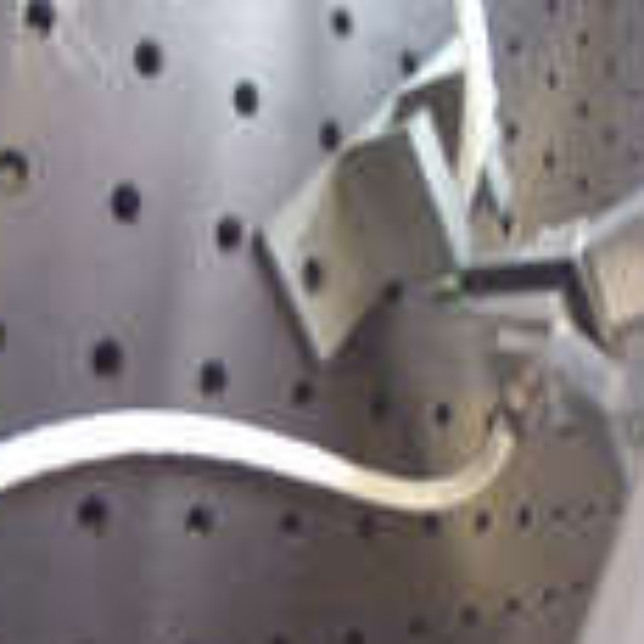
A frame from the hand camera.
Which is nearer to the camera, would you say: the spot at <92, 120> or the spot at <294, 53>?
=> the spot at <92, 120>
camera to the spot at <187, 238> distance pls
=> 12.0 cm
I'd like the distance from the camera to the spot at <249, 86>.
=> 12.9 cm
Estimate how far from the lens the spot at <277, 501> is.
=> 13.3 cm
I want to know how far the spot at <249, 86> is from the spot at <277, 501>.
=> 7.2 cm
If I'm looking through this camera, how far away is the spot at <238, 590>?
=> 12.8 cm
